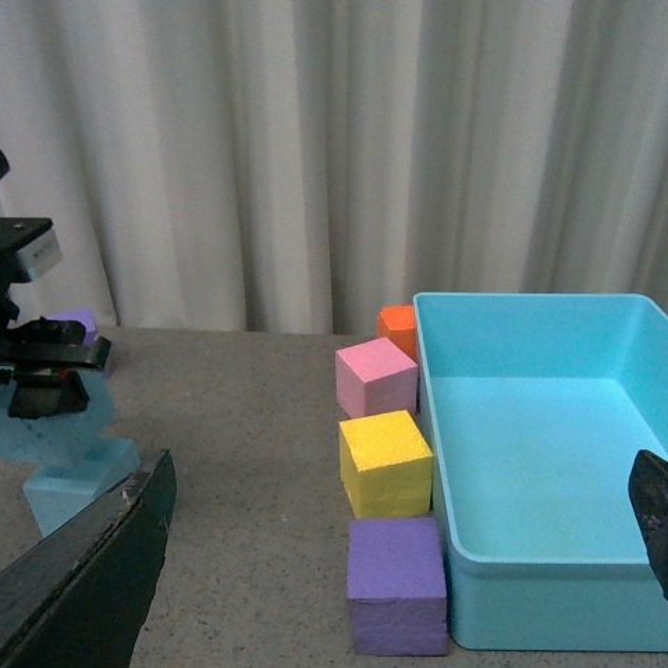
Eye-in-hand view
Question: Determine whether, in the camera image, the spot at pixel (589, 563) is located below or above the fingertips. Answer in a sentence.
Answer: In the camera image, the spot at pixel (589, 563) is below the fingertips.

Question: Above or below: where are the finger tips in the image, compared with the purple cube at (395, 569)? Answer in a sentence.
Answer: The finger tips appear above the purple cube at (395, 569) in the image.

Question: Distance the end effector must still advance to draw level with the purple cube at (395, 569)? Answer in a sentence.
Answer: For the fingertips to be even with the purple cube at (395, 569), the arm must advance 14.1cm.

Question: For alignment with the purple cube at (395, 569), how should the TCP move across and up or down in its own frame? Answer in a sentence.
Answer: To line the gripper up with the purple cube at (395, 569) in its own frame, it should move 2.1cm to the right and 21.4cm down.

